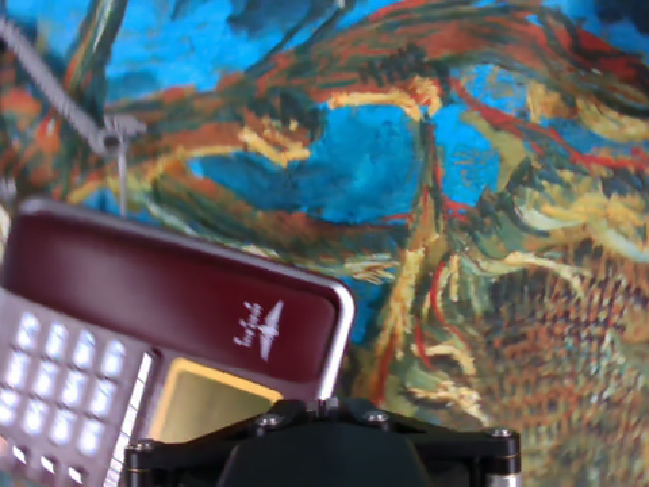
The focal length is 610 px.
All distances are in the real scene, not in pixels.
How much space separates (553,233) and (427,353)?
0.373ft

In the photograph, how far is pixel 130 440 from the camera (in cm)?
34.9

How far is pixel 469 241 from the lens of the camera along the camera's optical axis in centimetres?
39.8

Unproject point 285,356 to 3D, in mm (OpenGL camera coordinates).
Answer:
(-21, -62, -335)

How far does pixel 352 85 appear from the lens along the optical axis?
39.1cm

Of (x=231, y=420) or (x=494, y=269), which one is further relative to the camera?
(x=494, y=269)

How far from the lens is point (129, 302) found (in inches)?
13.87

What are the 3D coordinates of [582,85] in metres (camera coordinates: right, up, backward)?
(0.166, 0.101, -0.396)

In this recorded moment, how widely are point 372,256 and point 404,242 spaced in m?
0.023

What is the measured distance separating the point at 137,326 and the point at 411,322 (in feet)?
0.563

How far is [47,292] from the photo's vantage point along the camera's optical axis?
1.176ft

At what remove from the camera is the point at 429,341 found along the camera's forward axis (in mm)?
400

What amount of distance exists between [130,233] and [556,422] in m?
0.298

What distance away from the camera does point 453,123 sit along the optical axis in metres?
0.394

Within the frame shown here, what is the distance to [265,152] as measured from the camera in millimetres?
392

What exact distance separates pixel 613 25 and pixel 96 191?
346mm

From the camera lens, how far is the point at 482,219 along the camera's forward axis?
1.305 feet

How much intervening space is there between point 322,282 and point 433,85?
15.1 cm

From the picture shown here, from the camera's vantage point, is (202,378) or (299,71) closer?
(202,378)

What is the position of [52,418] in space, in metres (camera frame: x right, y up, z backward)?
(-0.159, -0.102, -0.357)

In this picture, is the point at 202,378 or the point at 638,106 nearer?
the point at 202,378
